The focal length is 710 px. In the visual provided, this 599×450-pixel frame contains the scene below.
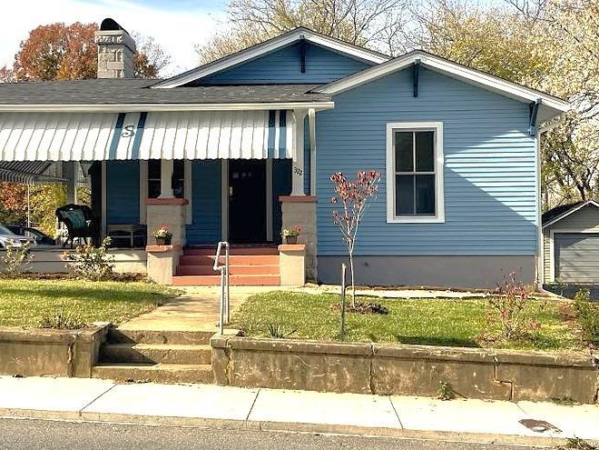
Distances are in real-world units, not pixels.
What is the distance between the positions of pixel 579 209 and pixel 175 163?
1218cm

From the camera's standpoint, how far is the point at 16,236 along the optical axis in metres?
25.2

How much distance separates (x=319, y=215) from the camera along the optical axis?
1435 centimetres

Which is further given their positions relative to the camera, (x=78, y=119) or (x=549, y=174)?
(x=549, y=174)

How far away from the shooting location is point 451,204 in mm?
14292

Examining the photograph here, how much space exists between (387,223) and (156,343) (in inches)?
291

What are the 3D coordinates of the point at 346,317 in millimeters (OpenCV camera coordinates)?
(596, 1184, 9065)

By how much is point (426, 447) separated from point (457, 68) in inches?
382

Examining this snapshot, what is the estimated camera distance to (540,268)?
1412 centimetres

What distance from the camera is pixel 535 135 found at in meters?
14.2

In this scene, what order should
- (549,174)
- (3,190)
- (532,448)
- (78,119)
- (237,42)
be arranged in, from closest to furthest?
1. (532,448)
2. (78,119)
3. (549,174)
4. (237,42)
5. (3,190)

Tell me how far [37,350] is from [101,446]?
96.0 inches

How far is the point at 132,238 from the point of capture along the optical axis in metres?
14.9

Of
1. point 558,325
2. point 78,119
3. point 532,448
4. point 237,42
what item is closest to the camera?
point 532,448

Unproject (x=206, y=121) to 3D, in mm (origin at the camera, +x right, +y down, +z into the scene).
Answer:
(-1764, -1960, 13346)

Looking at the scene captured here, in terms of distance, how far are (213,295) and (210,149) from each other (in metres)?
2.90

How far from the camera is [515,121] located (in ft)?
46.7

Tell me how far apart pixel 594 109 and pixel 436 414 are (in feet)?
60.8

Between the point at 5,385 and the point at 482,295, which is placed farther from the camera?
the point at 482,295

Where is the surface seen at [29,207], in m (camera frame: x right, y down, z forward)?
(-16.43, -1.05, 42.49)

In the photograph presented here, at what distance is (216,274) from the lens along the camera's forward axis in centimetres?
1297

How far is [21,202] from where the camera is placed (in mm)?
43743
